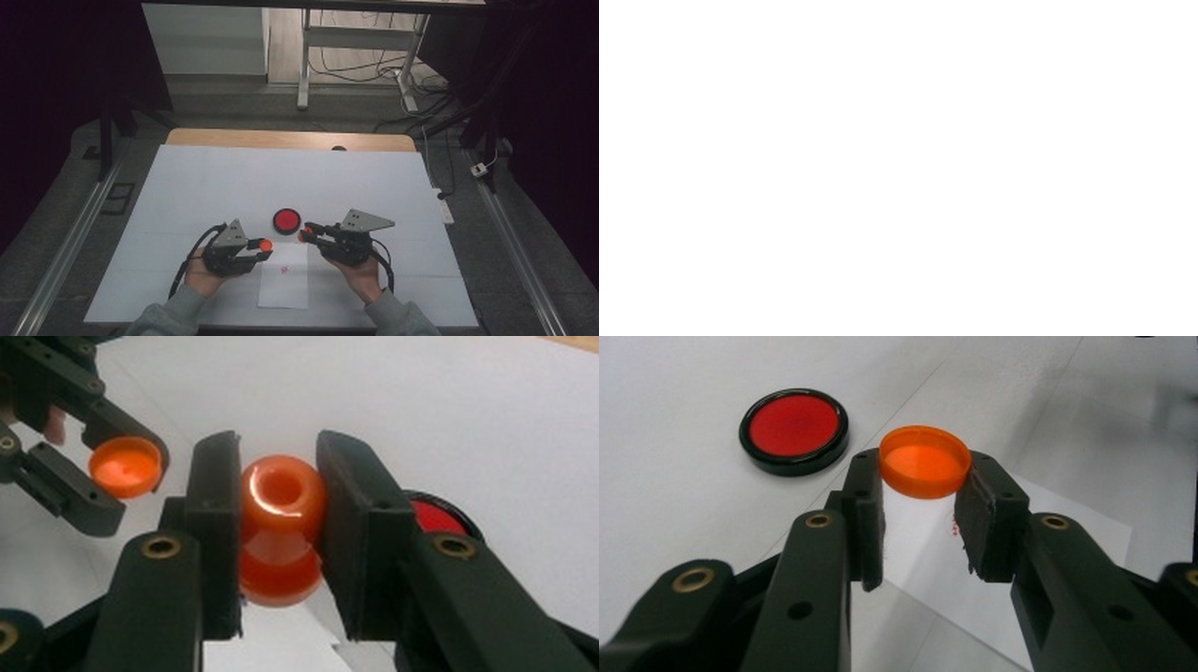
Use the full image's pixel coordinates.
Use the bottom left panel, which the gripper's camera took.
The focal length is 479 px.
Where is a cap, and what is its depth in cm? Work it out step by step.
Location: (126, 467)
Edge pixels: (91, 474), (162, 460)
Span in the image = √((162 - 91)² + (474 - 460)²) = 72 px
Physical span ≈ 2.6 cm
Depth = focal length × physical span / span in the image = 479 × 2.6 / 72 = 17.3 cm
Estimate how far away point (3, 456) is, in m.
0.163
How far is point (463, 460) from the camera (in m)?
0.283
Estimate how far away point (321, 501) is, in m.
0.084
